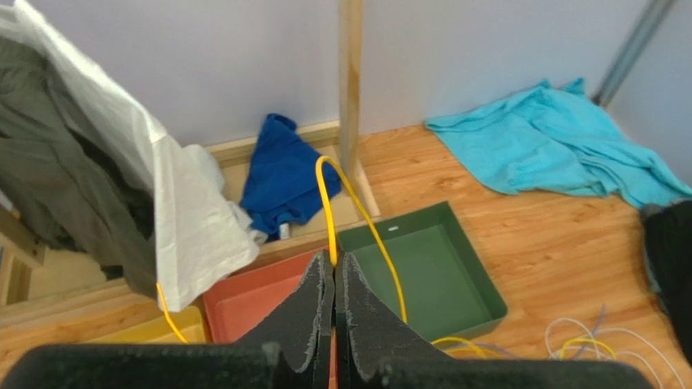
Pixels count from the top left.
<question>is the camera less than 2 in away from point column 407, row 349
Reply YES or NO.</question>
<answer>NO</answer>
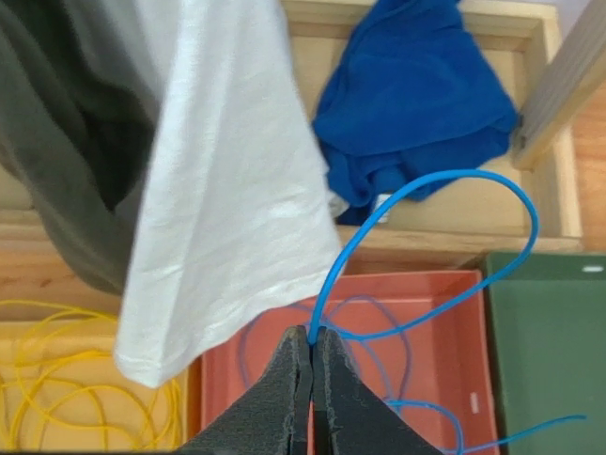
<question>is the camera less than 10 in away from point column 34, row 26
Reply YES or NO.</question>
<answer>YES</answer>
